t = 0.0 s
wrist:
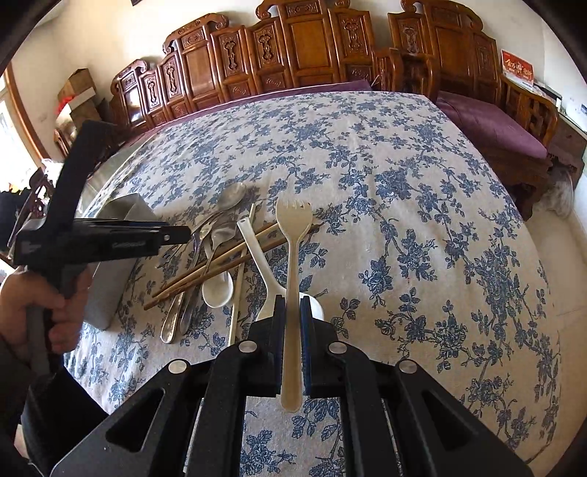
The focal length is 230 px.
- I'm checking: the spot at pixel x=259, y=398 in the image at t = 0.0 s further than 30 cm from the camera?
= Nope.
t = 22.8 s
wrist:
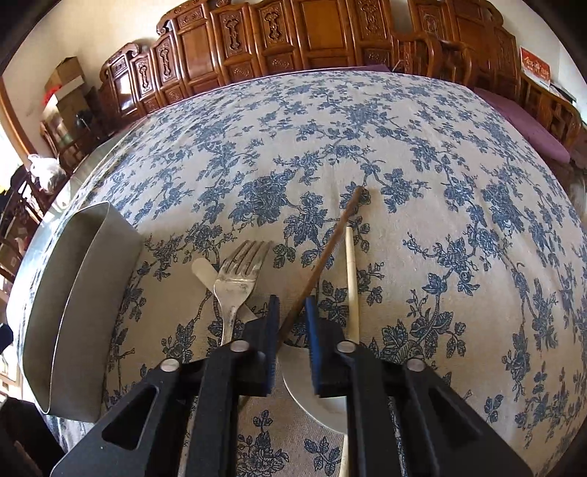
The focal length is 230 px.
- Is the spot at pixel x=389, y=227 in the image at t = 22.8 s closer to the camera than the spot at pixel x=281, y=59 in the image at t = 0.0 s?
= Yep.
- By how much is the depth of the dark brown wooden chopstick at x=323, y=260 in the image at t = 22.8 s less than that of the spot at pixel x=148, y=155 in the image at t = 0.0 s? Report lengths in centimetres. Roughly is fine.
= 40
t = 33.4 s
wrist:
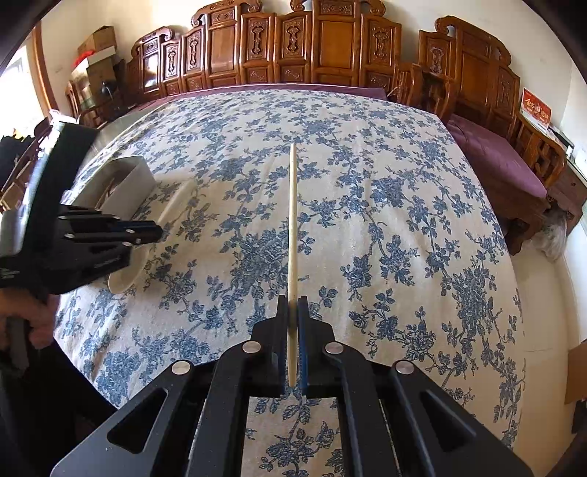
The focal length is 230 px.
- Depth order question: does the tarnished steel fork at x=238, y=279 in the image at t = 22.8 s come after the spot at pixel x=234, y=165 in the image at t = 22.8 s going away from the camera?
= Nope.
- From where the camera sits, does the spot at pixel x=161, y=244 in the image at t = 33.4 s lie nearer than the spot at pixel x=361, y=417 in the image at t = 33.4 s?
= Nope.
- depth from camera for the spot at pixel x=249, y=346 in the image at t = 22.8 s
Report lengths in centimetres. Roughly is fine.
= 8
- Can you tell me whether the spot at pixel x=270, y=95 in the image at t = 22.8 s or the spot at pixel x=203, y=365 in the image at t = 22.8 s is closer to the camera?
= spot at pixel x=203, y=365 in the image at t = 22.8 s
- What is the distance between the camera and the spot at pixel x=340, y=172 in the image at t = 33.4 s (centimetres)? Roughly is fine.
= 30
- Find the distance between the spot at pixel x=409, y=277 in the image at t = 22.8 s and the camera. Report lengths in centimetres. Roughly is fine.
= 13
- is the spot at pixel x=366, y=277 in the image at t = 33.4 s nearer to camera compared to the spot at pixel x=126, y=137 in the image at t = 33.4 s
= Yep.
